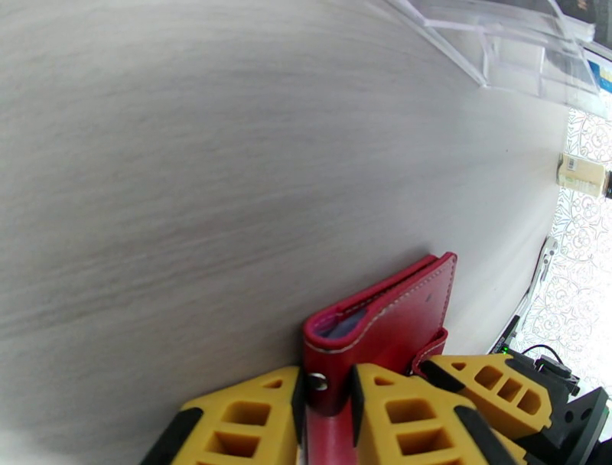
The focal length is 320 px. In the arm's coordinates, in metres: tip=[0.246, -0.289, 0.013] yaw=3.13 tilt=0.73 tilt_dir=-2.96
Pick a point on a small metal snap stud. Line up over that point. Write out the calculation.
Small metal snap stud: at (316, 380)
Spot straight below the gripper: (322, 386)
Gap right in the picture ≈ -0.006 m
Gap up in the picture ≈ 0.010 m
Picture right, in the arm's axes = (cos(yaw), sin(yaw)) = (cos(3.13), sin(3.13)) = (-1.000, 0.012)
Picture up, in the arm's axes = (-sin(yaw), cos(yaw)) = (-0.012, -1.000)
Move = gap right × picture right + gap up × picture up = -0.006 × (-1.000, 0.012) + 0.010 × (-0.012, -1.000) = (0.006, -0.010) m
Target = tip + move = (0.246, -0.289) + (0.006, -0.010) = (0.252, -0.299) m
Distance to move = √(0.006² + (-0.010)²) = 0.012 m
Lined up to begin with (within 0.02 m)? 0.012 < 0.02, so yes
